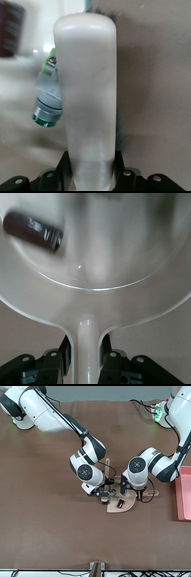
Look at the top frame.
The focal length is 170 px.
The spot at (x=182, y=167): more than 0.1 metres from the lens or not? Yes.
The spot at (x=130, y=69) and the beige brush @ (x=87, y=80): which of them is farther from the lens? The spot at (x=130, y=69).
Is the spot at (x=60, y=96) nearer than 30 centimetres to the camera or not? Yes.
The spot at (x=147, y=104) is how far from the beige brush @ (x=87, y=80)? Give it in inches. 3.3 inches.
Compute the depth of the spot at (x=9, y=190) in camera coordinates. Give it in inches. 3.9 inches.
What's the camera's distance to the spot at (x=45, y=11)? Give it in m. 0.166 metres.
